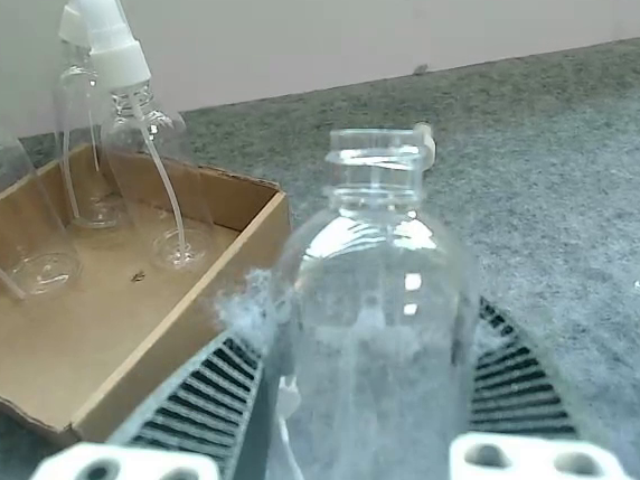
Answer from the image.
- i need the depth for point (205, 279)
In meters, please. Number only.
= 0.229
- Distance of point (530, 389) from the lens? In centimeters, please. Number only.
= 9.3
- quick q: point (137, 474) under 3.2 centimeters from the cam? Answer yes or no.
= no
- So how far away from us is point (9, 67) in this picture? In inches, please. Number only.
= 15.3
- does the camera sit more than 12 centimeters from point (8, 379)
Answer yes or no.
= yes
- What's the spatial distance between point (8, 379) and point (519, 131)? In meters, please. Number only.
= 0.366
